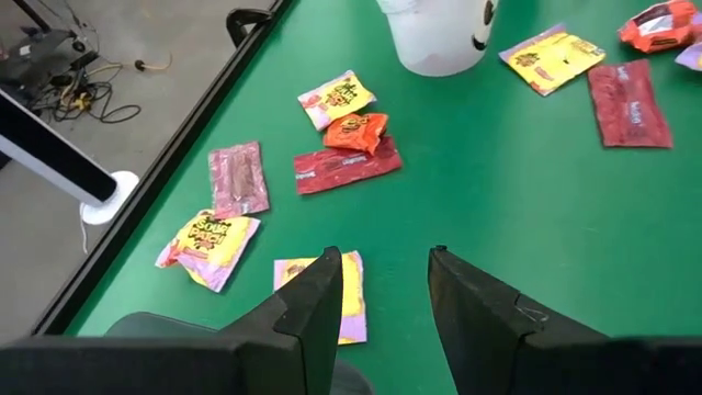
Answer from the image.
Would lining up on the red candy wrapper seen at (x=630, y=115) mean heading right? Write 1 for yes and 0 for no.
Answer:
1
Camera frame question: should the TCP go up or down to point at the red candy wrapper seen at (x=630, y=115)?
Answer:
up
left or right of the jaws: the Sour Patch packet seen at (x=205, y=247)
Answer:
left
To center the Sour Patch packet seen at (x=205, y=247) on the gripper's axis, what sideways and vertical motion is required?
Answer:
15.8 cm left; 10.7 cm down
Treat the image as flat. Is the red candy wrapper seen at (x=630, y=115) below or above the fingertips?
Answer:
above
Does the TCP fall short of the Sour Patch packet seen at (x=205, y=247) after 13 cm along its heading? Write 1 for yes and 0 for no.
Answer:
1
